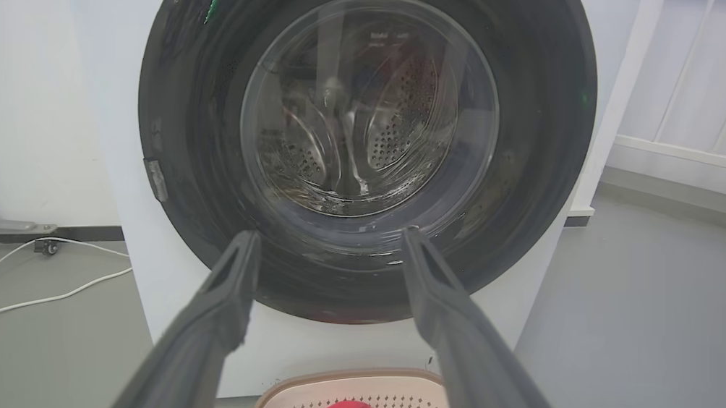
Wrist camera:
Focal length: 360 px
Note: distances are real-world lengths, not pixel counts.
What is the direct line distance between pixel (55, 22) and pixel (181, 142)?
Around 74.8 cm.
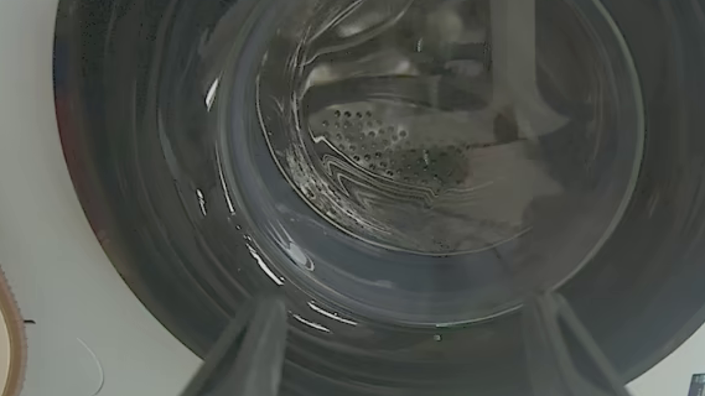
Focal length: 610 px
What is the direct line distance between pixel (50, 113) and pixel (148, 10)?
Around 13.7 cm.
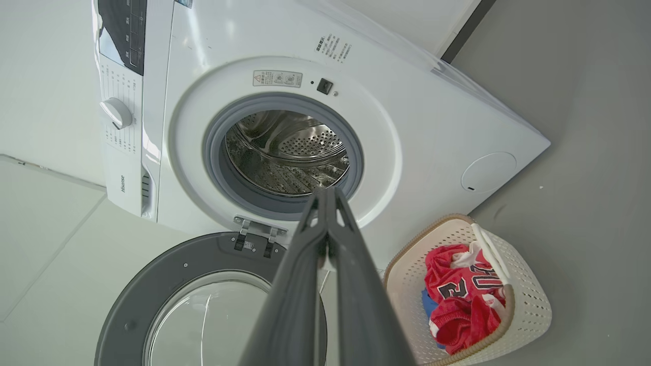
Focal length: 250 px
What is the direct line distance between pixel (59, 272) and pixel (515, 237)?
Around 165.7 cm.
